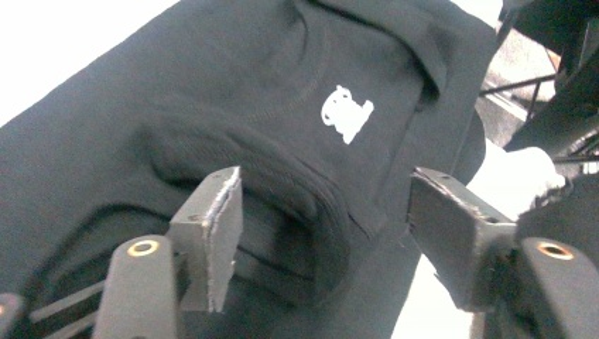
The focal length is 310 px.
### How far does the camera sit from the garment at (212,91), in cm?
~18.1 centimetres.

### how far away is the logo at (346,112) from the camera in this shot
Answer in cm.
~19.3 centimetres.

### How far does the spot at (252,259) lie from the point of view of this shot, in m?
~0.146 metres.

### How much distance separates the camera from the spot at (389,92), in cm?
~20.8 centimetres.

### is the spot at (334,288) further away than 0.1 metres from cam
Yep.

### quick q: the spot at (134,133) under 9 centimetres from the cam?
Nope.

